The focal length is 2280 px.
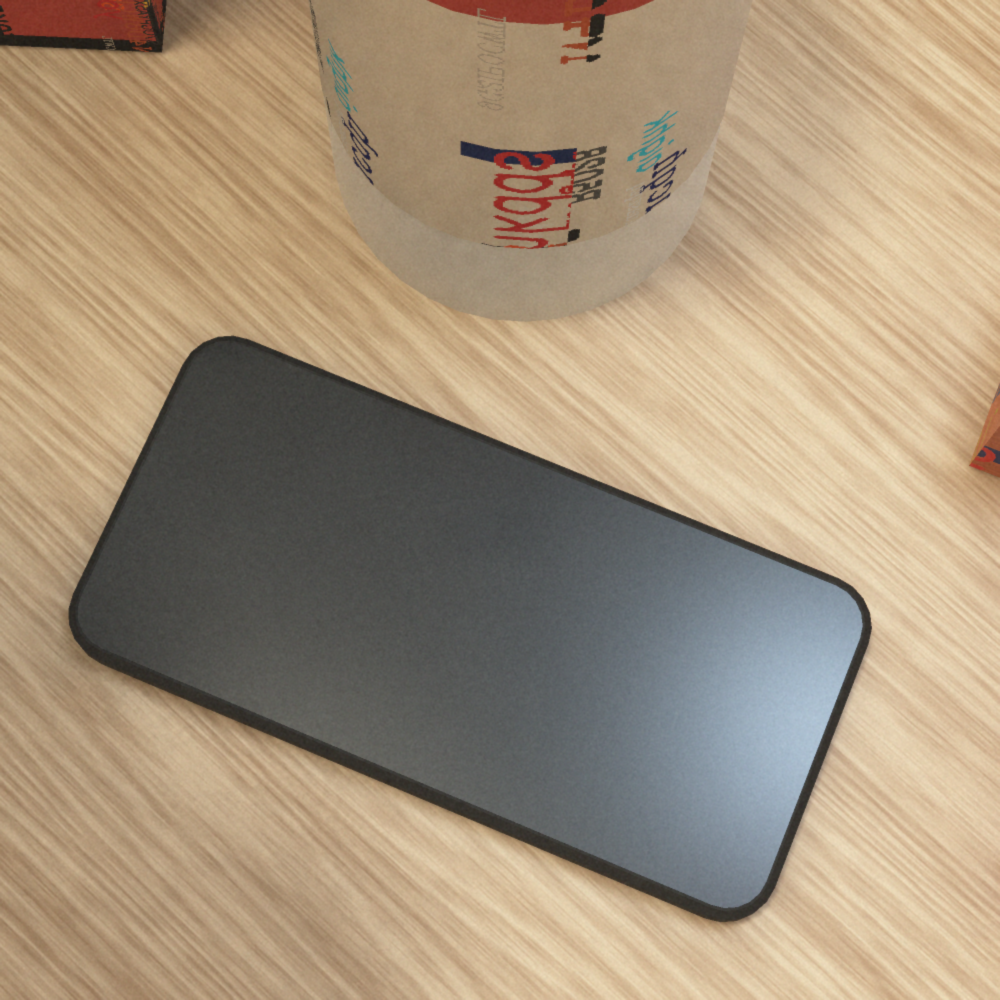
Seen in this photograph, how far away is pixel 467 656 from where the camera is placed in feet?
1.39

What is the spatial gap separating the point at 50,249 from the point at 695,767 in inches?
6.41

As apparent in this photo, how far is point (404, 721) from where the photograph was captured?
1.381 ft

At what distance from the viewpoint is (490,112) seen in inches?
14.00

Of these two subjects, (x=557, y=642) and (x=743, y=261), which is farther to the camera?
(x=743, y=261)

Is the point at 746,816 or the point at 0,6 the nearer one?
the point at 746,816

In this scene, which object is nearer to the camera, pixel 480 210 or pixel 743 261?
pixel 480 210

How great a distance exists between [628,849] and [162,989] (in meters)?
0.09

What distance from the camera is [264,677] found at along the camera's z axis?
423 mm

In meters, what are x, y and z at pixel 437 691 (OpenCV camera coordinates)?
(-0.012, 0.035, 0.422)

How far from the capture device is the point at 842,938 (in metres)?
0.42

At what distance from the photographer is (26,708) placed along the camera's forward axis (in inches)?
16.89

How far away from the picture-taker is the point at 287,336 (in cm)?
44.8

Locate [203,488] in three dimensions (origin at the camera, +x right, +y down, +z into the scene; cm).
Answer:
(-5.6, -0.2, 43.2)

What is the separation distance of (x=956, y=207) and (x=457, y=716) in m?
0.14

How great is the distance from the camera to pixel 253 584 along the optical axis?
427 mm

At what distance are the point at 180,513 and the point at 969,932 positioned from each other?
0.545ft
